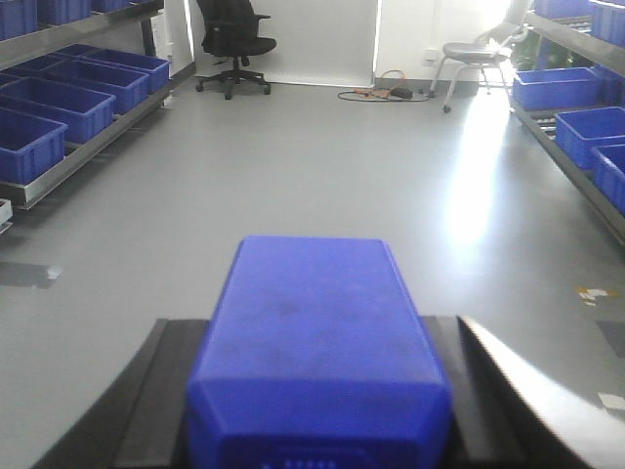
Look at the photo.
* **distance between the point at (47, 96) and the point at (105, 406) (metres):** 2.852
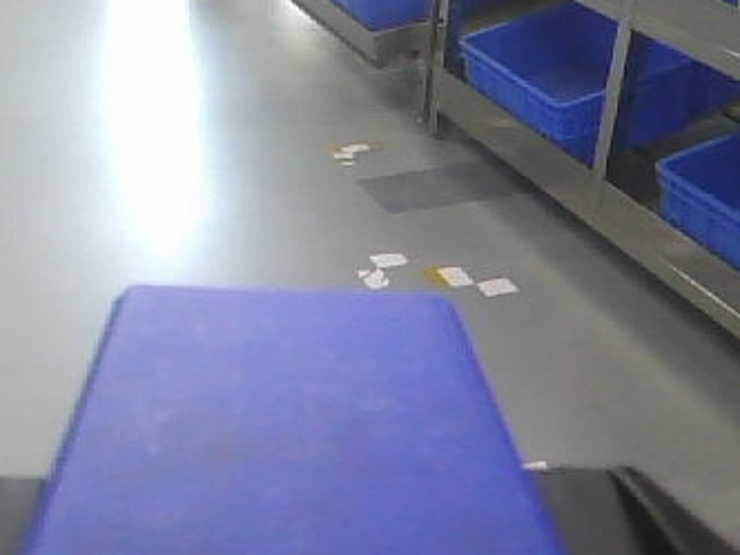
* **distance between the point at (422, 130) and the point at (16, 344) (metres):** 1.180
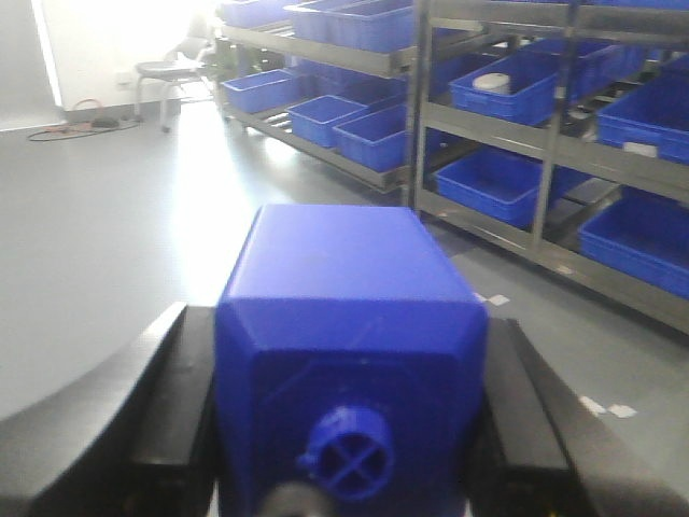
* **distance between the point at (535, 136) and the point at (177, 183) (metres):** 1.896
